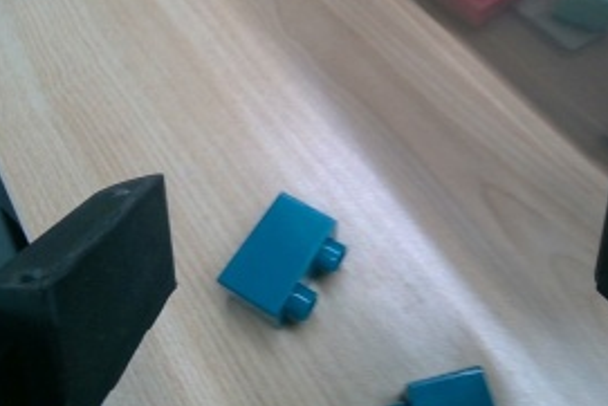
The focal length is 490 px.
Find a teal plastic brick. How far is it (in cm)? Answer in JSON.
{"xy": [290, 250], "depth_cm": 13.4}
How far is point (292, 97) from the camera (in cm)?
18.1
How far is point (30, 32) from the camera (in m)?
0.20
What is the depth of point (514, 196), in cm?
15.9
